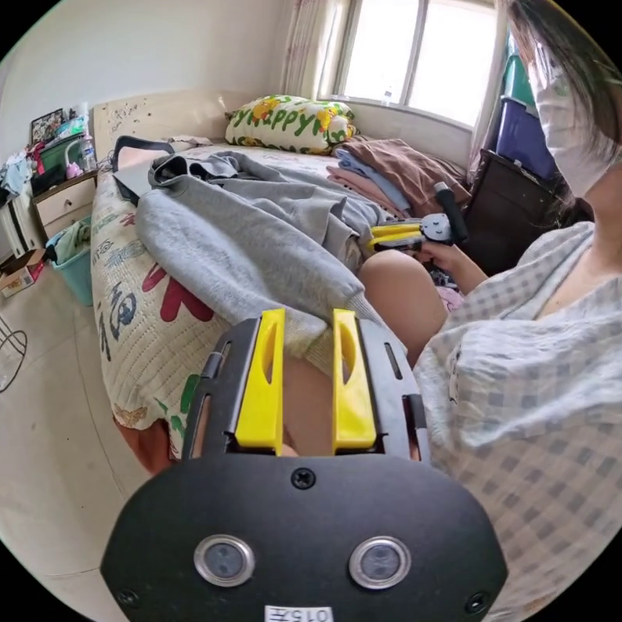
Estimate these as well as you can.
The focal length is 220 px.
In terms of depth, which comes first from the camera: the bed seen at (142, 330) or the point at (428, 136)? the bed seen at (142, 330)
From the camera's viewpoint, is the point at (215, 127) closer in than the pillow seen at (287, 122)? no
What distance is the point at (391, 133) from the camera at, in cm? 140.8cm
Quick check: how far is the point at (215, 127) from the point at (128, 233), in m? 2.263m
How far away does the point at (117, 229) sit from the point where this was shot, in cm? 36.3cm
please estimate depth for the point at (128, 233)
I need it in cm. 34.6cm
